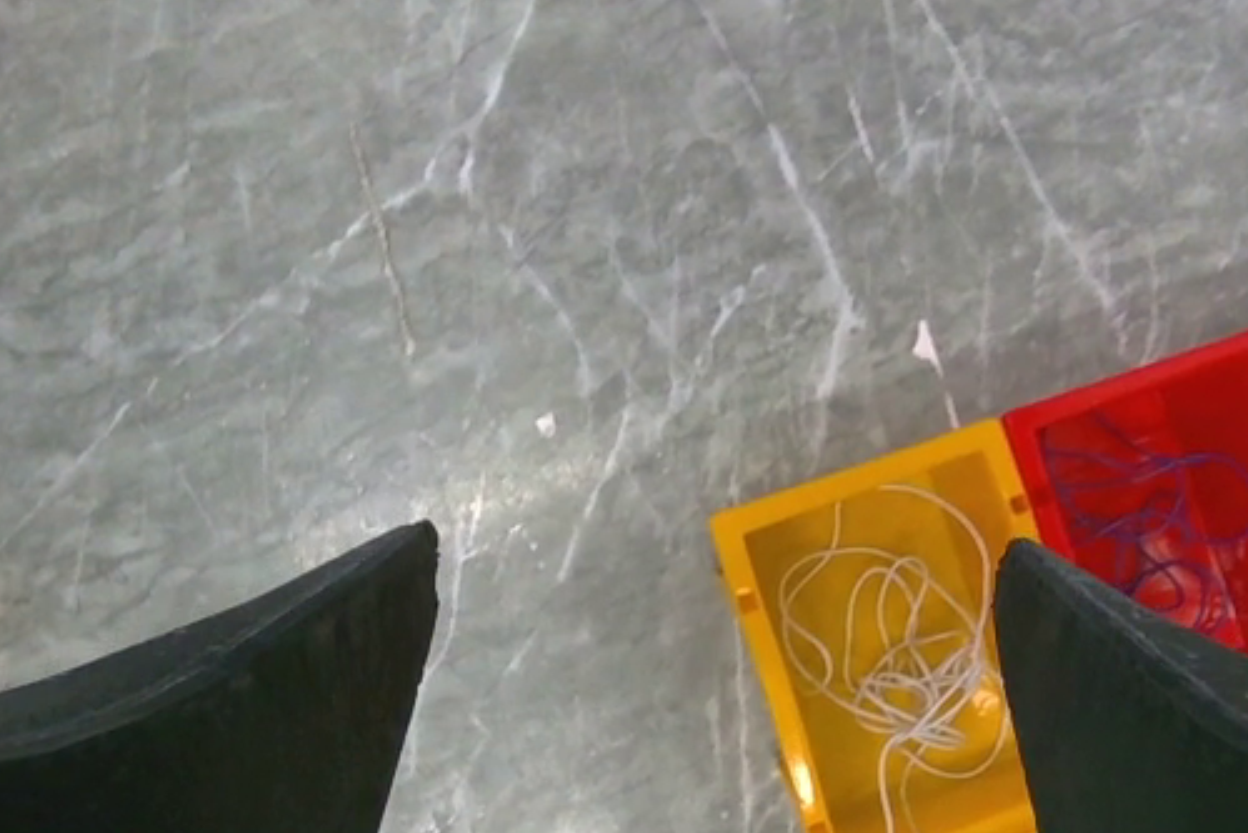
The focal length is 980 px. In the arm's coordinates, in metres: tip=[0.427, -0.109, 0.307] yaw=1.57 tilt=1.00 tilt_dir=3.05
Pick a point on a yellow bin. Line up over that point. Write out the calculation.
Yellow bin: pixel (859, 584)
Going straight down, the gripper lands at: (654, 546)
Error right in the picture ≈ 0.091 m
Error up in the picture ≈ -0.016 m
Picture right, in the arm's axes = (cos(yaw), sin(yaw)) = (cos(1.57), sin(1.57)) = (0.001, 1.000)
Picture up, in the arm's axes = (-sin(yaw), cos(yaw)) = (-1.000, 0.001)
Move = error right × picture right + error up × picture up = 0.091 × (0.001, 1.000) + (-0.016) × (-1.000, 0.001) = (0.016, 0.091) m
Target = tip + move = (0.427, -0.109) + (0.016, 0.091) = (0.443, -0.018) m
Length of the move = √(0.016² + 0.091²) = 0.092 m
Lined up before moving (within 0.02 m)? 0.092 ≥ 0.02, so no
